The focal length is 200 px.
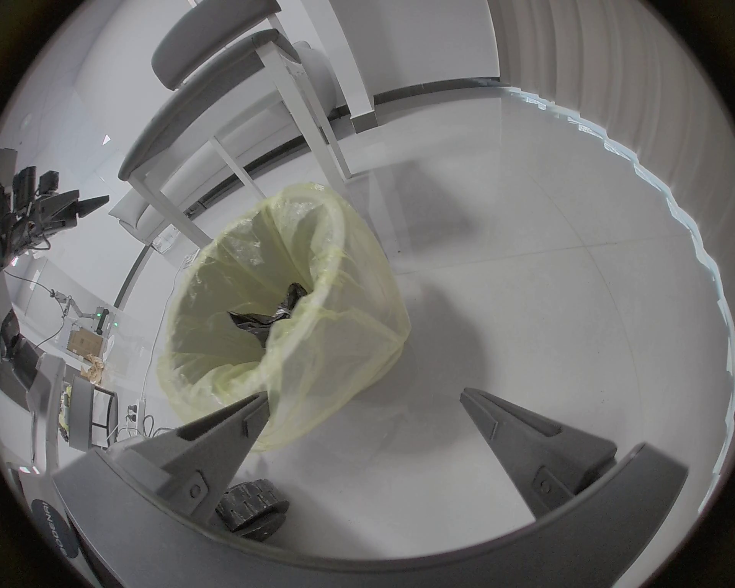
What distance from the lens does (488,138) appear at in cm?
56.0

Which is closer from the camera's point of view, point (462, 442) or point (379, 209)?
point (462, 442)

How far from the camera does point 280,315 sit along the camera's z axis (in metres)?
0.213

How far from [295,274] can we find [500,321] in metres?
0.319

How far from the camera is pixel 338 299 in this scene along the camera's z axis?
117 mm

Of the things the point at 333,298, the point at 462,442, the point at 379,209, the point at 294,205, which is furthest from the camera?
the point at 379,209

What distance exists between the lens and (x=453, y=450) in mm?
220

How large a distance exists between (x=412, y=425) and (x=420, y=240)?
1.151 feet

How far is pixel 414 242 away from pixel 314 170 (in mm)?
713

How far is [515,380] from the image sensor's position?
0.236 metres

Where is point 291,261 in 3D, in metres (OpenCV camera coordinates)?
(-0.093, -0.041, 0.236)

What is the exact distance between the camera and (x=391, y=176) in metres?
0.586

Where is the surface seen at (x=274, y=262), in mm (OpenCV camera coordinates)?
(-118, -41, 237)

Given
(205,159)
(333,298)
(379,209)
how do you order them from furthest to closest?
1. (205,159)
2. (379,209)
3. (333,298)

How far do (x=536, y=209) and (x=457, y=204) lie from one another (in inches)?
7.66

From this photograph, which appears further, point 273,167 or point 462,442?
point 273,167

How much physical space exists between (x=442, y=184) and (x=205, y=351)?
0.618 m

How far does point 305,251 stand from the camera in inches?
8.22

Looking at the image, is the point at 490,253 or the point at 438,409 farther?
the point at 490,253

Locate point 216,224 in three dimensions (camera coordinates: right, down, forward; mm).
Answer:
(-923, -427, 998)

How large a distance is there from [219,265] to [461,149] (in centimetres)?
78.0

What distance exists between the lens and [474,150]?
1.763 feet

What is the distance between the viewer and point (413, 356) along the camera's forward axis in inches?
12.12
